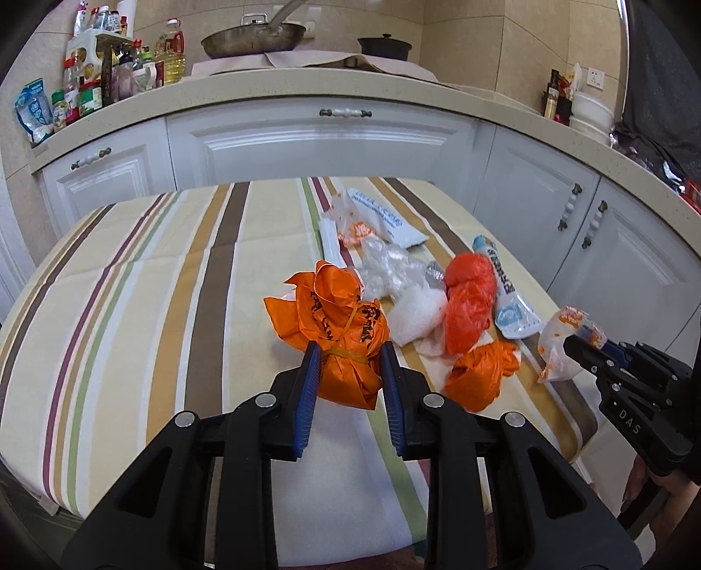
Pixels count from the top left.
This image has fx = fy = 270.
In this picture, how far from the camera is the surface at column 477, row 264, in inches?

roughly 8 in

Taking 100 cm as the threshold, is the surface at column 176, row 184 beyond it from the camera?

no

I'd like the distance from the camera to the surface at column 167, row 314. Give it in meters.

roughly 0.21 m

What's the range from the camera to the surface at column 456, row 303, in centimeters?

roughly 18 cm

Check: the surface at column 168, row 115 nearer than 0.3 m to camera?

no

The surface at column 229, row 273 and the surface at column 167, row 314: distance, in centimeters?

roughly 8 cm

